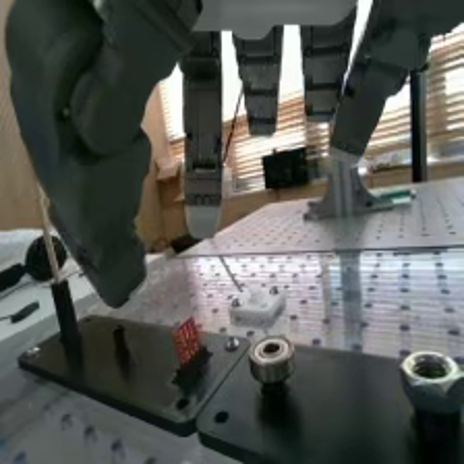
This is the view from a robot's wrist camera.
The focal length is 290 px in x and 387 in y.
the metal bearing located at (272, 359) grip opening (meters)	0.02
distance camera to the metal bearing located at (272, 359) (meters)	0.14
